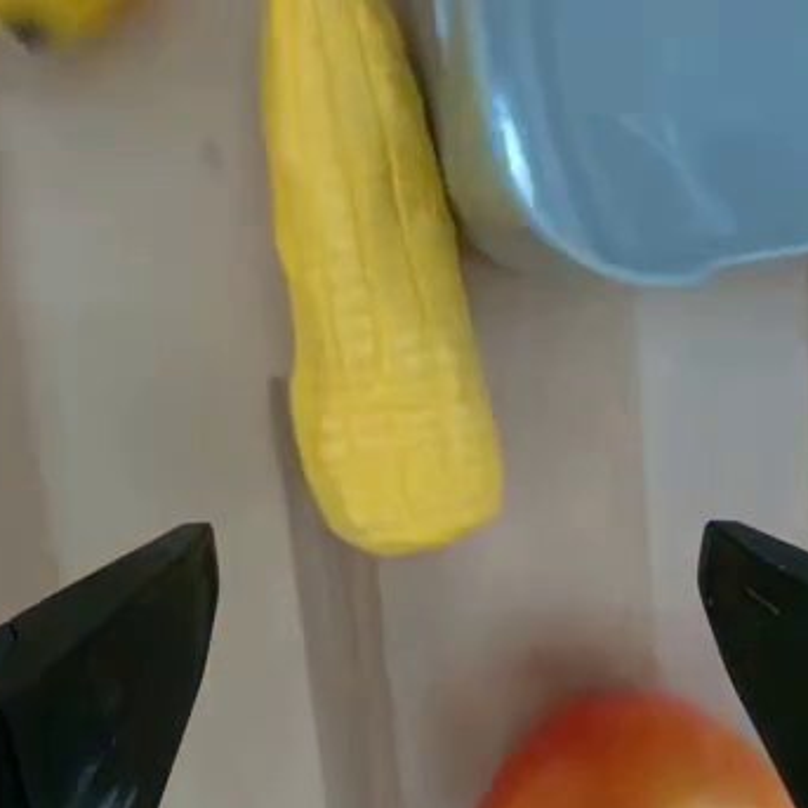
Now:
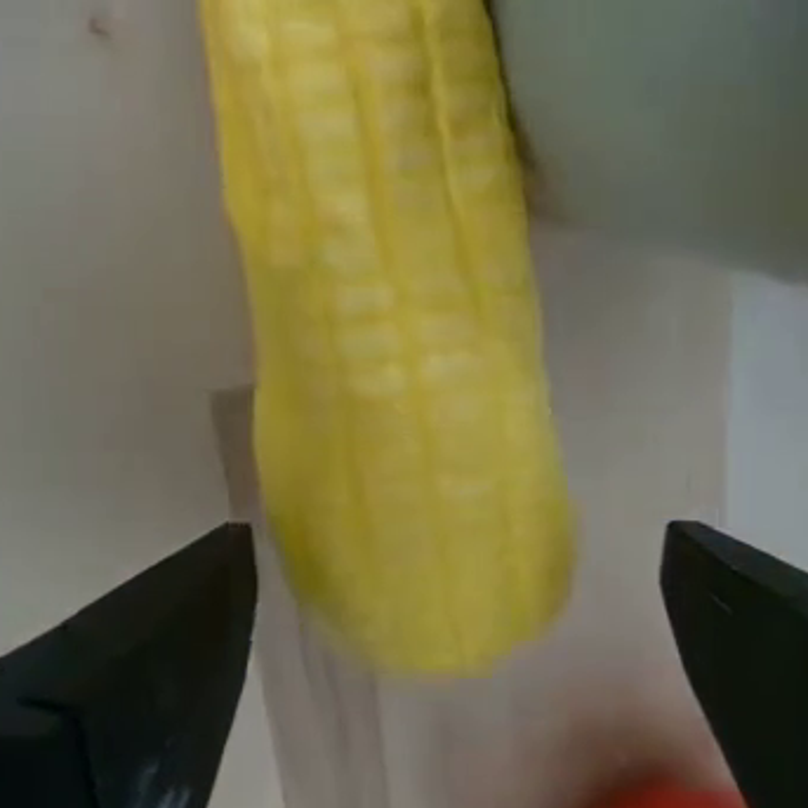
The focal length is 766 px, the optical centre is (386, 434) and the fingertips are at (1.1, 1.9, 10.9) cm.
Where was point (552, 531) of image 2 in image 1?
[481, 454]
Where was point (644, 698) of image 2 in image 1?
[594, 620]
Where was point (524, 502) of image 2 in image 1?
[459, 432]
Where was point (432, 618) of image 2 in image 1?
[396, 507]
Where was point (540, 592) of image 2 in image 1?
[473, 495]
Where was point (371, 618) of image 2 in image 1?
[355, 497]
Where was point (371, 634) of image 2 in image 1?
[359, 519]
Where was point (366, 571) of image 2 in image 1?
[352, 473]
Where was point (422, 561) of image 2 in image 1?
[387, 459]
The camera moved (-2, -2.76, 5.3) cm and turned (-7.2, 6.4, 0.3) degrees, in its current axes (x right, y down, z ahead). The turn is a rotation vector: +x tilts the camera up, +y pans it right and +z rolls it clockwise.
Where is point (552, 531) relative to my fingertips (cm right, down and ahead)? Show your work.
In image 1: (481, 454)
Lens distortion: small
Without the rotation = (481, 454) rotated by (7.2, -6.4, -0.3) degrees = (395, 357)
Disparity in y = 357 - 531 = -174 px
Pixels from centre = 357 - 434 = -77 px
Depth = (focal length * move down - pixels from centre * move ahead) / disparity = (766 * (-2.76) - (-77) * 5.3) / (-174) = (-2114.16 - (-408.1)) / (-174) = -1706.06 / (-174) = 9.8 cm
Right of the camera = (x - centre x) * depth / focal length = (552 - 386) * 9.8 / 766 = 2.1 cm
Down from the camera = (y - centre y) * depth / focal length = (531 - 434) * 9.8 / 766 = 1.2 cm
From the fingertips = (right, down, depth) - fingertips = (2.1, 1.2, 9.8) - (1.1, 1.9, 10.9) = (1.0, -0.7, -1.1) cm
Would closing now pinch that exact spot? yes
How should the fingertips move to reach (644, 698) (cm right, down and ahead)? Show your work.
In image 1: (594, 620)
Lens distortion: small
Without the rotation = (594, 620) rotated by (7.2, -6.4, -0.3) degrees = (502, 517)
Disparity in y = 517 - 698 = -181 px
Pixels from centre = 517 - 434 = 83 px
Depth = (focal length * move down - pixels from centre * move ahead) / disparity = (766 * (-2.76) - 83 * 5.3) / (-181) = (-2114.16 - 439.9) / (-181) = -2554.06 / (-181) = 14.1 cm
Right of the camera = (x - centre x) * depth / focal length = (644 - 386) * 14.1 / 766 = 4.7 cm
Down from the camera = (y - centre y) * depth / focal length = (698 - 434) * 14.1 / 766 = 4.9 cm
From the fingertips = (right, down, depth) - fingertips = (4.7, 4.9, 14.1) - (1.1, 1.9, 10.9) = (3.6, 3.0, 3.2) cm
Would closing now pinch that exact spot? no
